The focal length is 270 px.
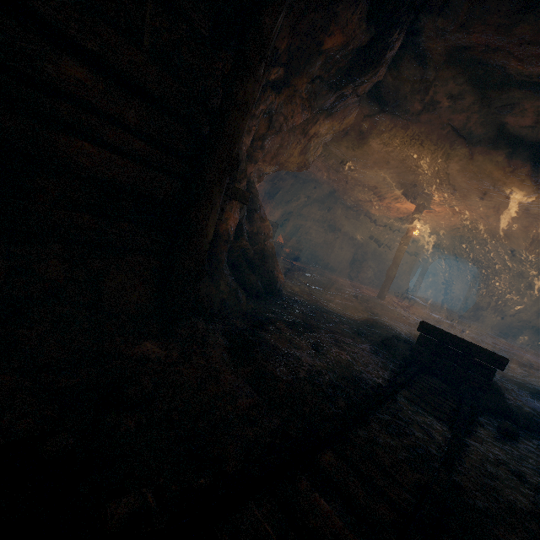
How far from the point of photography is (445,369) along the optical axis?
13.9 feet

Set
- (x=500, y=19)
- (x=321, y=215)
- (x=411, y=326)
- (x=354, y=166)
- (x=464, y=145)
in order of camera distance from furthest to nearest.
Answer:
1. (x=321, y=215)
2. (x=354, y=166)
3. (x=411, y=326)
4. (x=464, y=145)
5. (x=500, y=19)

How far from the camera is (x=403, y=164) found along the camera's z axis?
8.20 metres

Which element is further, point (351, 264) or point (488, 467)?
point (351, 264)

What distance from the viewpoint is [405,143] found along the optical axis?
7199 mm

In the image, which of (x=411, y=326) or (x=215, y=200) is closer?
(x=215, y=200)

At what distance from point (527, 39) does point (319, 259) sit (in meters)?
16.1

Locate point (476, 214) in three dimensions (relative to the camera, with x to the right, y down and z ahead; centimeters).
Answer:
(983, -263, 1287)

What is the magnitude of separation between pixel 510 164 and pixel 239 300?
283 inches

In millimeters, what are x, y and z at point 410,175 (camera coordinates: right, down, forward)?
(4679, -3133, 8992)

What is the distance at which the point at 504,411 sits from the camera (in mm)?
3910

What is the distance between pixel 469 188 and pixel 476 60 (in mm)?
4914

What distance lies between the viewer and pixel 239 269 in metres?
5.30

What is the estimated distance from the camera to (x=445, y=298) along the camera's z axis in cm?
2852

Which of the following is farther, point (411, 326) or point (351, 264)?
point (351, 264)

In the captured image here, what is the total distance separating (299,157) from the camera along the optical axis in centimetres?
756

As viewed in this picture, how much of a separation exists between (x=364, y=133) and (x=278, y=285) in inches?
210

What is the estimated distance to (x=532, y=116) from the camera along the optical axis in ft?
16.5

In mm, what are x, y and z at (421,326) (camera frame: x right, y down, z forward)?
(2524, 935, 4500)

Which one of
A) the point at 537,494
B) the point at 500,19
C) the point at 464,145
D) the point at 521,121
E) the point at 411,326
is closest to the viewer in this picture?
the point at 537,494

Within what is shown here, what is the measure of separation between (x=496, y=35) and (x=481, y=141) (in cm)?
312

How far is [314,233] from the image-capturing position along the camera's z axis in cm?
1864

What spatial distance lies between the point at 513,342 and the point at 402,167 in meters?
14.2
